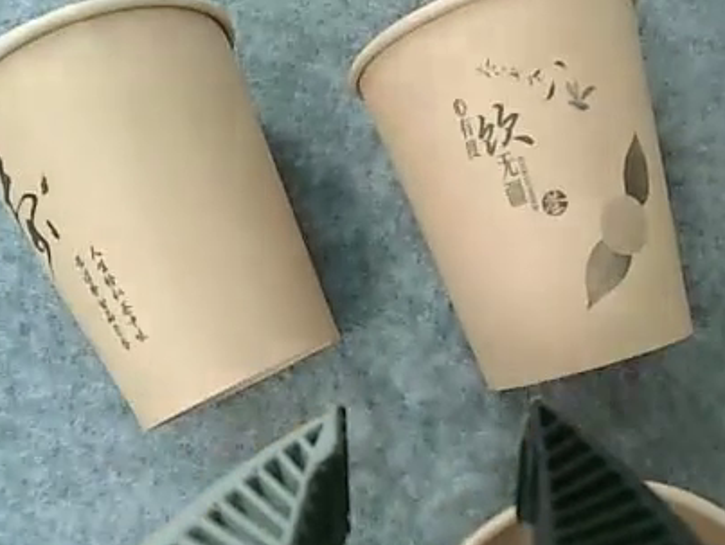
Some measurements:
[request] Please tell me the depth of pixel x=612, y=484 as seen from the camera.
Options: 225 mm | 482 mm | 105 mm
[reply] 105 mm
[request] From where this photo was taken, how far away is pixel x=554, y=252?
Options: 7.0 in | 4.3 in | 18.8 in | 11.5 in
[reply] 7.0 in
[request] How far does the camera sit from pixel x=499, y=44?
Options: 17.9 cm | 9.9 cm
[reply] 17.9 cm
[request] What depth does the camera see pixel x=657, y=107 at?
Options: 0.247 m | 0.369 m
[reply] 0.247 m
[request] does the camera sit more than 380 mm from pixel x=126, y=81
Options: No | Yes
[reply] No
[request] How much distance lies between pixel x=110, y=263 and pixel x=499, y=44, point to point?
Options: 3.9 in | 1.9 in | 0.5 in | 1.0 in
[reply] 3.9 in
